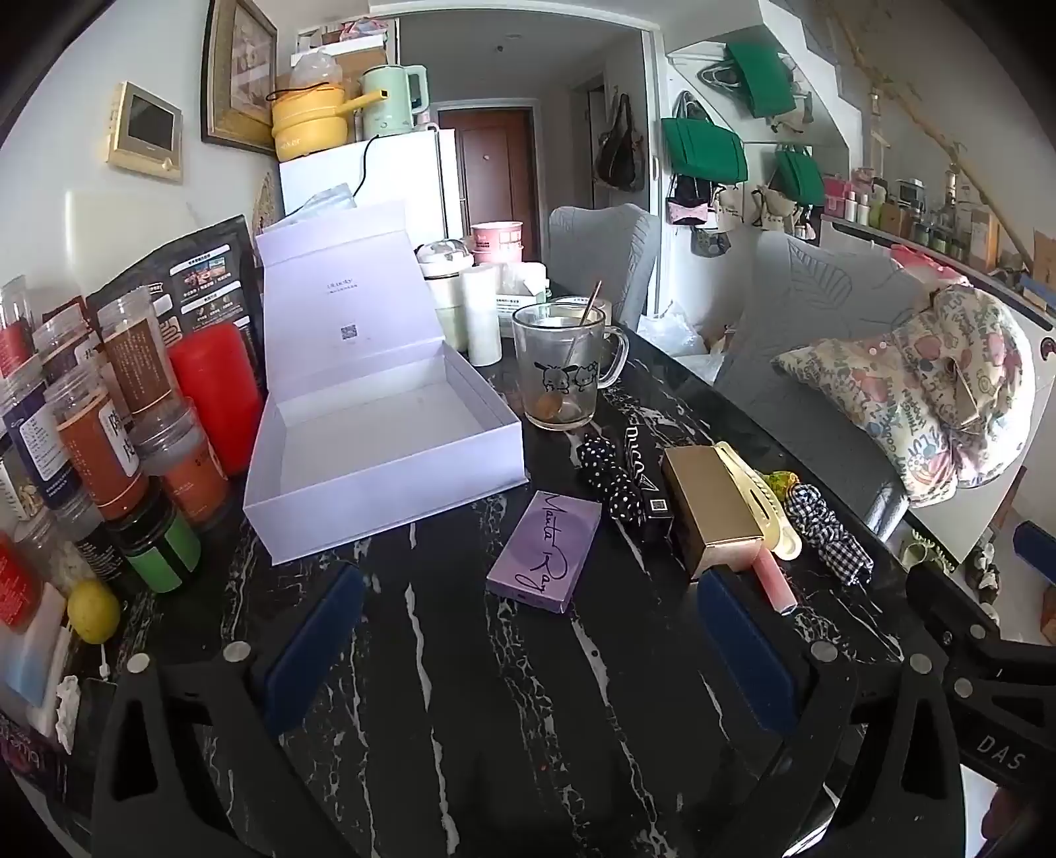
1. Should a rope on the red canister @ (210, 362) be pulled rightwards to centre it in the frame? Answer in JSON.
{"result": "yes"}
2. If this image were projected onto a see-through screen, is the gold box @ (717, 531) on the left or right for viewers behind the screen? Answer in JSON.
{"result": "left"}
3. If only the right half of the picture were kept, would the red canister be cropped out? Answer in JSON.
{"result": "yes"}
